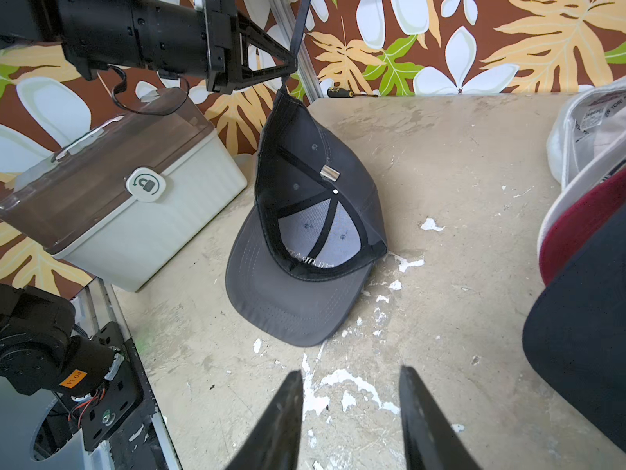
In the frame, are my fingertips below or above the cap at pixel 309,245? In the frame, the fingertips are below the cap at pixel 309,245.
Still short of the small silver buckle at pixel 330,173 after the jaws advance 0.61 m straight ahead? nope
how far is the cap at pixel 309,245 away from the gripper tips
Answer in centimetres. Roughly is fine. I estimate 28 cm.
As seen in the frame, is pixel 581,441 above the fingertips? Nope.
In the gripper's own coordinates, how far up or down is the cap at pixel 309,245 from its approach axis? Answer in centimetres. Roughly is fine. It's 9 cm down in the gripper's frame.
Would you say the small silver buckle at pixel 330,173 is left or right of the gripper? Confirmed: left.
